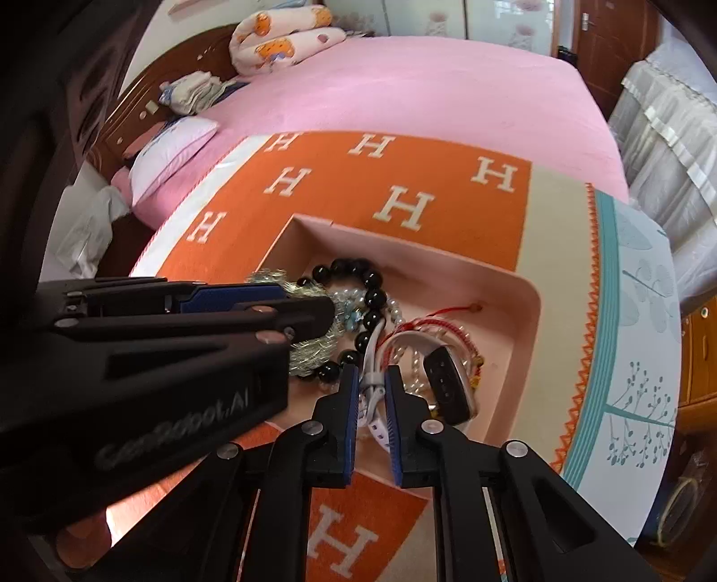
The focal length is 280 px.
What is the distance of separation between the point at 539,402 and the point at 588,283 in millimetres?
111

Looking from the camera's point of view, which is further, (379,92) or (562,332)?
(379,92)

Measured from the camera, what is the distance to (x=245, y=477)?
6.2 cm

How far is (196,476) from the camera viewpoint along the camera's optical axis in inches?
2.07

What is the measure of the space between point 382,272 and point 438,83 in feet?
2.686

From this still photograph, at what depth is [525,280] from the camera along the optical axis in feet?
0.458

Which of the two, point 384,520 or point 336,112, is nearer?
point 384,520

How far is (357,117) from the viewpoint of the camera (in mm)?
570

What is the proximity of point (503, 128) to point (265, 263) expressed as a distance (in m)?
0.603

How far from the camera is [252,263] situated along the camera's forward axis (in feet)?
0.798

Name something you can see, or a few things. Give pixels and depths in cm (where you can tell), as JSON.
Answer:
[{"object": "black bead bracelet", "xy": [368, 287]}, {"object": "red cord bracelet", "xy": [430, 320]}, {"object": "watch", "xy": [448, 381], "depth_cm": 14.5}]

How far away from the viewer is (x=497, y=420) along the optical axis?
14.0cm

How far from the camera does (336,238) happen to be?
0.190 meters

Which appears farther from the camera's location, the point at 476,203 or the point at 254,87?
the point at 254,87

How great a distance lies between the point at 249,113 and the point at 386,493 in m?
1.154

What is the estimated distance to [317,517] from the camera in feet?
0.470

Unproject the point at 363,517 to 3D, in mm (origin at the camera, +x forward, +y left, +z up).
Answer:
(140, 5, -135)

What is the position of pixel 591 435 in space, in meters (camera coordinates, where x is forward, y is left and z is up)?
(0.131, -0.156, -0.091)
